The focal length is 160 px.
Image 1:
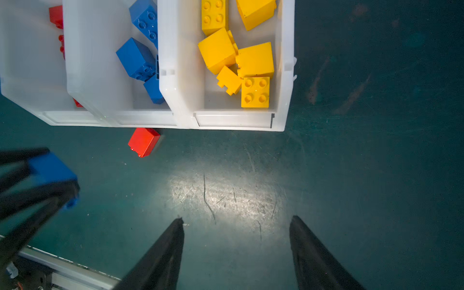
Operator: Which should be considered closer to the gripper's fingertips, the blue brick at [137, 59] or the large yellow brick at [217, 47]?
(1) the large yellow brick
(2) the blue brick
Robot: (1) the large yellow brick
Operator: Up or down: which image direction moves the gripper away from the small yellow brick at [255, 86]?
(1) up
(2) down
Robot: (2) down
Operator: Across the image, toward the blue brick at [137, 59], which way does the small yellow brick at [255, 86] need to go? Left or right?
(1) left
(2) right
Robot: (1) left
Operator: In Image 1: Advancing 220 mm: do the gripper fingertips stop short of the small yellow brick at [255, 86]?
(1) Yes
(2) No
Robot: (2) No
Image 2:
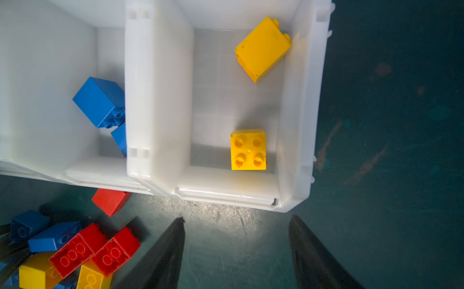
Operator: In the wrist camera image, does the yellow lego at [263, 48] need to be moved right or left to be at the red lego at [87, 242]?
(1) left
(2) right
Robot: (1) left
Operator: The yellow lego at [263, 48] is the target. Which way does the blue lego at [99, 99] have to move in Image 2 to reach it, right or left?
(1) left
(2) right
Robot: (2) right
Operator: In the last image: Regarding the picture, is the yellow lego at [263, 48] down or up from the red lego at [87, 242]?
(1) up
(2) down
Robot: (1) up
